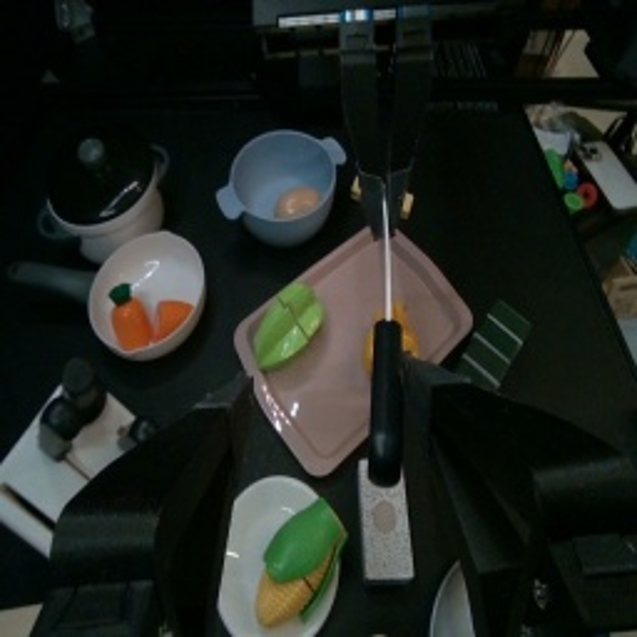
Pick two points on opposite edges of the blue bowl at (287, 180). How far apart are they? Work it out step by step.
Physical span ~ 12.1 cm
Edges: (258, 236), (305, 135)
Span in the image = sqrt((305 - 258)**2 + (236 - 135)**2) = 111 px
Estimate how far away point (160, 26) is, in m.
0.642
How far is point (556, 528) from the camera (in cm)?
7.2
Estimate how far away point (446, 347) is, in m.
0.375
